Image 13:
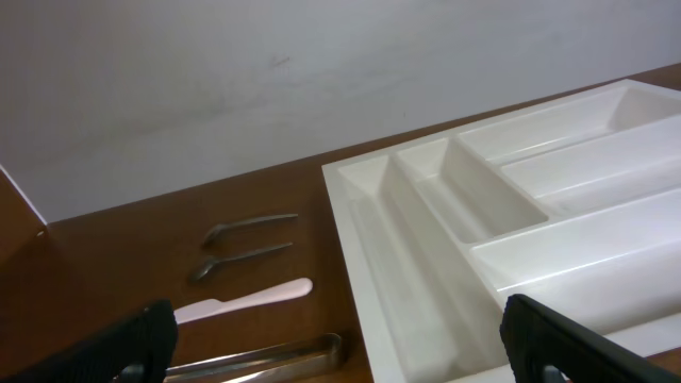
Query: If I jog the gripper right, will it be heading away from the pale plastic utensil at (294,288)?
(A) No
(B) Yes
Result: B
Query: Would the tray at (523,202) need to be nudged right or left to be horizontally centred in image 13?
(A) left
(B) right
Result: A
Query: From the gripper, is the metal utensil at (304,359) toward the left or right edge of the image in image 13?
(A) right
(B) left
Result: B
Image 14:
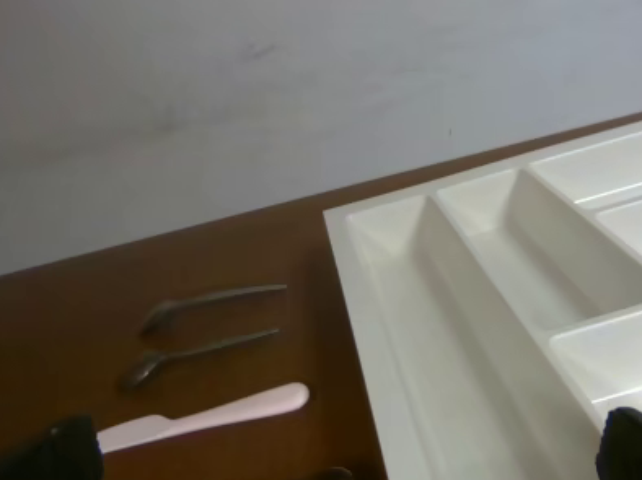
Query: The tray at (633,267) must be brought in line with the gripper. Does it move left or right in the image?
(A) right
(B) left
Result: B
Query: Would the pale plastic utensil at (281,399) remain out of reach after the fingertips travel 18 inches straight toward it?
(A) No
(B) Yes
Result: A
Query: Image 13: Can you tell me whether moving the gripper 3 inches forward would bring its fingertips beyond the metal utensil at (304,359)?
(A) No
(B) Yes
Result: A
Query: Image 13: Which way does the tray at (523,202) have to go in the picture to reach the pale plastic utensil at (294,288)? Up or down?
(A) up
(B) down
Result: B
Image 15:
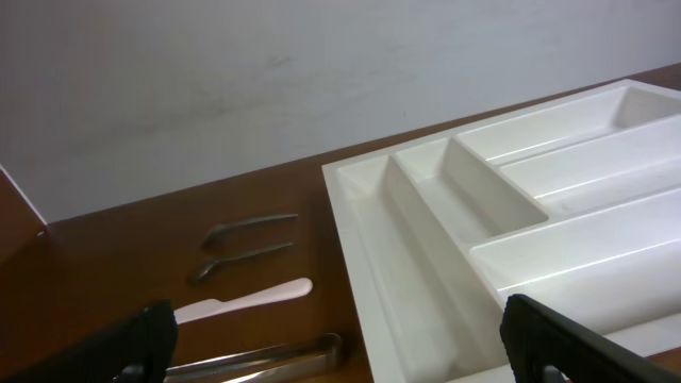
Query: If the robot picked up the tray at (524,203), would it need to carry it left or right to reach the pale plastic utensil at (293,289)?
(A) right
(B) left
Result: B
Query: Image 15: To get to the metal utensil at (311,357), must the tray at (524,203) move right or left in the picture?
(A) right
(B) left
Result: B
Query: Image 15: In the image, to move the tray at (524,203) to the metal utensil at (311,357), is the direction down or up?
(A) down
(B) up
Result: A
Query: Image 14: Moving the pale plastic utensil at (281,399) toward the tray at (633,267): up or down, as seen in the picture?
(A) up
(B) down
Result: A
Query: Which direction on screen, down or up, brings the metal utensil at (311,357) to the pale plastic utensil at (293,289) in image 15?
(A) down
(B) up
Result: B
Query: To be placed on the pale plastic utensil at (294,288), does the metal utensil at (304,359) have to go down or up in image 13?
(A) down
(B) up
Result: B
